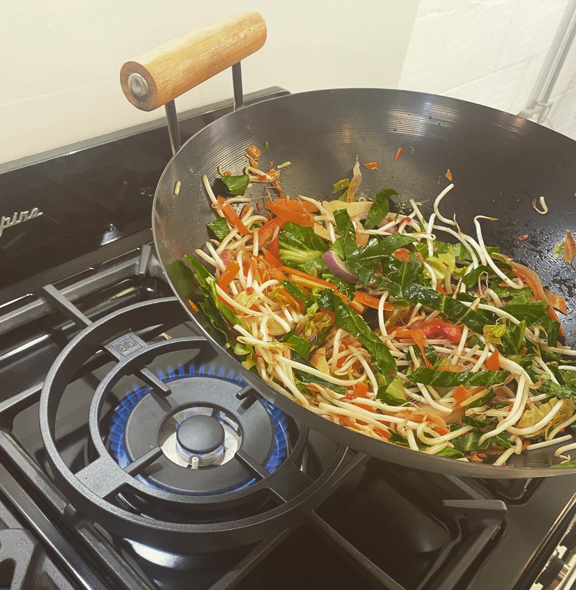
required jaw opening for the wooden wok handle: 4 centimetres.
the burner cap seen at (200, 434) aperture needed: 4 centimetres.
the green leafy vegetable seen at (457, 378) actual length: 8 centimetres.
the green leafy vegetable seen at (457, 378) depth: 61 centimetres.
